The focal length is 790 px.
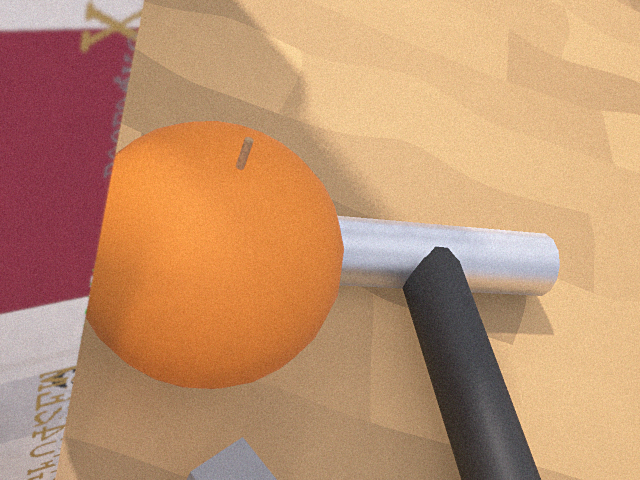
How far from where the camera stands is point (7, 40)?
10.0 centimetres

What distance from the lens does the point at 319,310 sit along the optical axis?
23.1 centimetres

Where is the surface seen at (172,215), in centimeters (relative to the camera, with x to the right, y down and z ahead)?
(-3.9, -0.6, 20.9)

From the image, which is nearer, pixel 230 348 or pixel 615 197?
pixel 230 348

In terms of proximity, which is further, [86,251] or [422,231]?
[422,231]

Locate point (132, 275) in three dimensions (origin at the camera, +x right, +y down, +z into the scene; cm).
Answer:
(-5.0, 0.9, 21.0)

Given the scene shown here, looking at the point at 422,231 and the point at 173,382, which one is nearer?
the point at 173,382

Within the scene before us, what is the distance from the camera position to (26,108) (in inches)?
4.33

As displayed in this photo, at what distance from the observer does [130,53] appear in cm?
11.1

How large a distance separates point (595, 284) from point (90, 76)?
299 millimetres

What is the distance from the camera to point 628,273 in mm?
374

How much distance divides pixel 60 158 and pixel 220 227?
0.298 ft

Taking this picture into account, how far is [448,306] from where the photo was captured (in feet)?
0.942

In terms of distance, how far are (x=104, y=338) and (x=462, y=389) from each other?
119mm

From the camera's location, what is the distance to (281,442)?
257 mm

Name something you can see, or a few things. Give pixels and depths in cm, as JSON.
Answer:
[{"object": "hammer", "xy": [456, 322], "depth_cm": 28.3}]

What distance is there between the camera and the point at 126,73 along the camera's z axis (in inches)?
4.47

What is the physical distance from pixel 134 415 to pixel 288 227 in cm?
8.1
